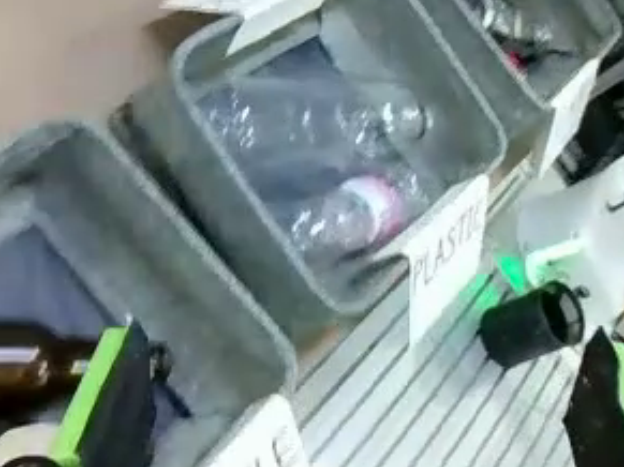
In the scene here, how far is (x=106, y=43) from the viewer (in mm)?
596

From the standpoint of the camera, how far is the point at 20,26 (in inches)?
21.83

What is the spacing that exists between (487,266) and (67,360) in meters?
0.66

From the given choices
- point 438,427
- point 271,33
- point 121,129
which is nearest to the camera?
point 121,129

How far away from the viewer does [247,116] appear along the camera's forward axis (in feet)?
2.07

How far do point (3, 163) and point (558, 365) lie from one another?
2.561ft

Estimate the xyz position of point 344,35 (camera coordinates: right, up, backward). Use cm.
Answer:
(3.1, 18.6, -71.7)

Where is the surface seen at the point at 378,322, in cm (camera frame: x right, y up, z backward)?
(7.1, -9.6, -83.2)

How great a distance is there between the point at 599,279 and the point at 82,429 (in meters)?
0.93

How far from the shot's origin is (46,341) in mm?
423

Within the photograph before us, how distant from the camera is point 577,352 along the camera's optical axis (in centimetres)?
100.4

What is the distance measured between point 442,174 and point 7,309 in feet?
1.40

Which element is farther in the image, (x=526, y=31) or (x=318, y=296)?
(x=526, y=31)

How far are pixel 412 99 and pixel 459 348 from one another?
0.32 m

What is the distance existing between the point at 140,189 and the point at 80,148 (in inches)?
1.95

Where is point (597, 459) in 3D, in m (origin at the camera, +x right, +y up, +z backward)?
(0.049, -0.039, -0.124)

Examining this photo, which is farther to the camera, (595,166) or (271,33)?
(595,166)

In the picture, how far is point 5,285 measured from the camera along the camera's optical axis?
18.77 inches

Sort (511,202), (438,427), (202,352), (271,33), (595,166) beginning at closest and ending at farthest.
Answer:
(202,352), (271,33), (438,427), (511,202), (595,166)

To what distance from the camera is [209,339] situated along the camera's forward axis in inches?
19.36

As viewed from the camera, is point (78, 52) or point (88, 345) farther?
point (78, 52)

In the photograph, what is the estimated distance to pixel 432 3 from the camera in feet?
2.43

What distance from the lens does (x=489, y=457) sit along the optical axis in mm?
861
